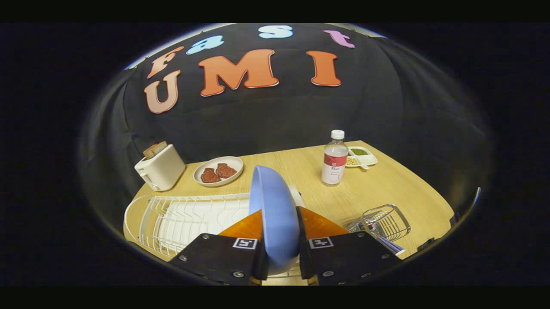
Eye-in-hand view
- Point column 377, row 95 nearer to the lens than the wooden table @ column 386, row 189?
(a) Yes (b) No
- (b) No
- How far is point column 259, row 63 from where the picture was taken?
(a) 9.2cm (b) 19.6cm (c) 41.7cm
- (c) 41.7cm
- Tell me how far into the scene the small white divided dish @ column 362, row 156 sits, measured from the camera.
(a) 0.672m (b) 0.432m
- (b) 0.432m
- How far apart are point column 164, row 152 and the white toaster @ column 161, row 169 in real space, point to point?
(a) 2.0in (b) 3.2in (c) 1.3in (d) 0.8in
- (b) 3.2in
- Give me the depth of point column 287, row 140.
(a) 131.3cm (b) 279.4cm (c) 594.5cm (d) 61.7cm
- (d) 61.7cm
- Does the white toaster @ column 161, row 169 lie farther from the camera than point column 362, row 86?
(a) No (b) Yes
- (a) No
